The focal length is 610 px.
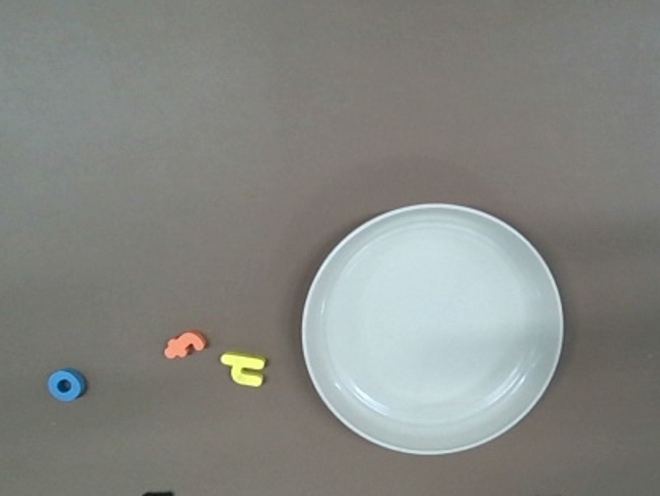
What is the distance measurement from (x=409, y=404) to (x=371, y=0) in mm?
303

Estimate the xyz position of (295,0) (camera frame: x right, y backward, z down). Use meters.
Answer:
(-0.023, -0.444, -0.172)

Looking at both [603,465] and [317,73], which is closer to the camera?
[317,73]

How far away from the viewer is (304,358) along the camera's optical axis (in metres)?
0.488

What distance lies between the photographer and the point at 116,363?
0.500 meters

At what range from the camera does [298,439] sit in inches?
19.71

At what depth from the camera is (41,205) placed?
0.483 m

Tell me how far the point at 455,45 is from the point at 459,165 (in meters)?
0.085

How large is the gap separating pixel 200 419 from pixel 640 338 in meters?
0.362

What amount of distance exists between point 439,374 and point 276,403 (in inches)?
5.26

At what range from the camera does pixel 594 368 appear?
0.471 meters

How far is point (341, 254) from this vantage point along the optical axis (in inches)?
17.85

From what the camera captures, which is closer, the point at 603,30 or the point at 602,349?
the point at 603,30

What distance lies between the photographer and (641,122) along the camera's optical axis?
1.436 ft

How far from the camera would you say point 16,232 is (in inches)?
19.20

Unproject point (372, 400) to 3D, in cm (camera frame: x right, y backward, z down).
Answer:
(3.4, -48.2, 12.1)

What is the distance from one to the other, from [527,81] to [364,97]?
11.9 cm

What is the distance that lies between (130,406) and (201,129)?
0.228 metres

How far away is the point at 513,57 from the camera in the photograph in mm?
438

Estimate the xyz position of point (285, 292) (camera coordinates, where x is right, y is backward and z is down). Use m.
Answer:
(-0.033, -0.480, 0.035)

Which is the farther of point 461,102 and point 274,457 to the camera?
point 274,457
